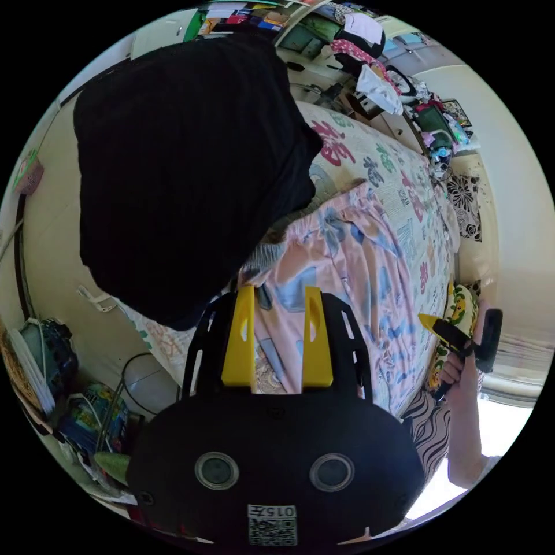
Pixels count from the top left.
<question>The big black garment @ (186, 162) and the printed bed cover @ (370, 156): which is further from the camera?</question>
<answer>printed bed cover</answer>
<question>If you measured straight from the big black garment @ (186, 162) to the printed bed cover @ (370, 156) with a ruler, what would you get, in mm? A rough figure will do. Digits only.</question>
<answer>498</answer>
<question>please estimate depth for the point at (287, 202)
Use mm. A rough figure will do. Digits only.</question>
<answer>154</answer>
<question>What's the z-distance of the pink pants @ (359, 272) from the camera, in mm? A rough figure will do. Digits only.</question>
<answer>286</answer>
